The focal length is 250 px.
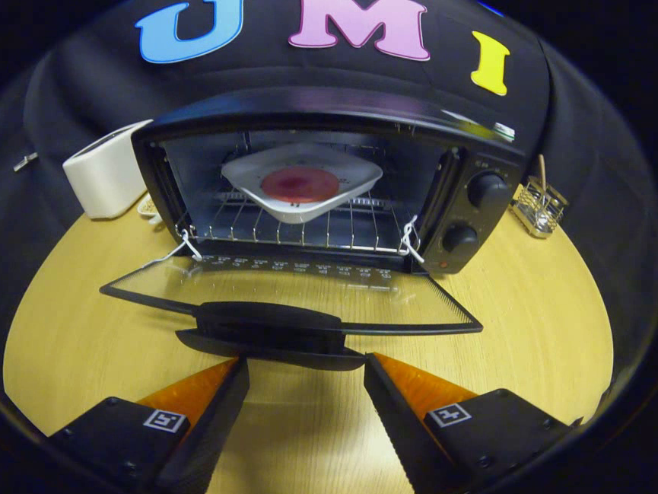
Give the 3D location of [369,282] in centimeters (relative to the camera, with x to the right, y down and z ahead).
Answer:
(4.4, 4.3, 26.6)

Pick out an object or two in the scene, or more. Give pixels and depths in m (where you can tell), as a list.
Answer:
- toaster oven (338,113): 0.145 m
- small wire holder (538,204)
- pale wood-grain table (536,310)
- glass door (300,291)
- wire rack (285,231)
- white toaster (106,177): 0.271 m

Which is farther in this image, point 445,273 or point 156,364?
point 445,273

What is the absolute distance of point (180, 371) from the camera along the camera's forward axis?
171 millimetres

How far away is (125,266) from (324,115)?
31.9 cm

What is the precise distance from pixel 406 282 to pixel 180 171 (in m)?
0.271

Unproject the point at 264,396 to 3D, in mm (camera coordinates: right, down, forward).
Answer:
(-52, 146, 170)

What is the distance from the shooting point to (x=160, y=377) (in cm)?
16.3

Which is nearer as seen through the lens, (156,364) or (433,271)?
(156,364)

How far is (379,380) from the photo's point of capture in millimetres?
113

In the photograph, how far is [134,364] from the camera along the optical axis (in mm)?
166

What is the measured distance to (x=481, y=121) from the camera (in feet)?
1.903

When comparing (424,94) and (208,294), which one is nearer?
(208,294)

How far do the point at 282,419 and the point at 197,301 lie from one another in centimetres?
15.6

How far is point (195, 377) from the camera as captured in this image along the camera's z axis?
10.3 centimetres

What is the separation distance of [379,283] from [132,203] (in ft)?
1.473

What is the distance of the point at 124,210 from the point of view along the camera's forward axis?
33.6 cm

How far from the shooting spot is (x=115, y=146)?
0.261 meters
